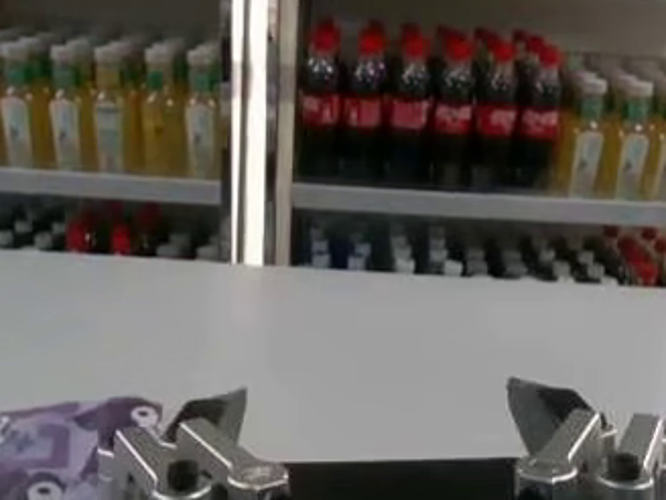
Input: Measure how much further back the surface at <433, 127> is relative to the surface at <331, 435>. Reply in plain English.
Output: The camera's distance to the surface at <433, 127> is greater than its distance to the surface at <331, 435> by 0.718 m.
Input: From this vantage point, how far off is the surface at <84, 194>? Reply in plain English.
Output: The depth of the surface at <84, 194> is 1.095 m.
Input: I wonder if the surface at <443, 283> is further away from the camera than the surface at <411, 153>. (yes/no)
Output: no
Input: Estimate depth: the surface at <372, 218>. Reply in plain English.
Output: The surface at <372, 218> has a depth from the camera of 1.327 m.
